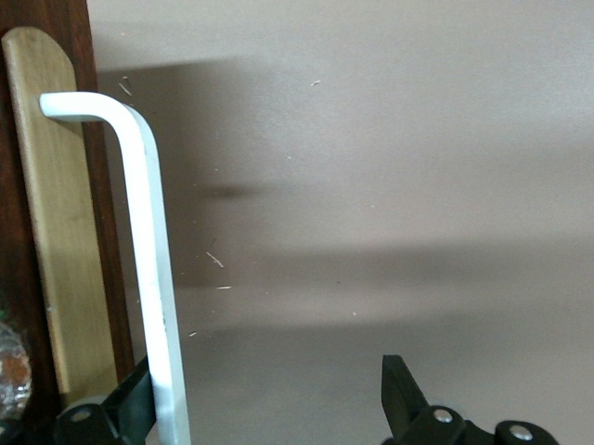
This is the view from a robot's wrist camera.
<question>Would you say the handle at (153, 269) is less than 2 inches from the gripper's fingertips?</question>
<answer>no</answer>
